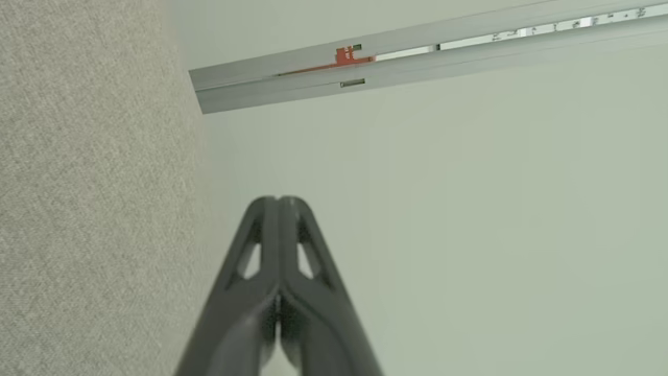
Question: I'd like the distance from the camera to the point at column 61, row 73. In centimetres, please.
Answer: approx. 22.6 cm

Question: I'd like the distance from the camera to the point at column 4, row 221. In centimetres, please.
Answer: approx. 18.0 cm

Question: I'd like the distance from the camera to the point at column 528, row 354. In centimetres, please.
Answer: approx. 101.4 cm

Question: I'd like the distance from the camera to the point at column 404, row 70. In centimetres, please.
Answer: approx. 72.8 cm

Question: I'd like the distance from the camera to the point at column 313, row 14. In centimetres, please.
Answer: approx. 68.8 cm

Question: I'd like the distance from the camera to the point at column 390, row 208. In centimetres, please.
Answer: approx. 84.9 cm

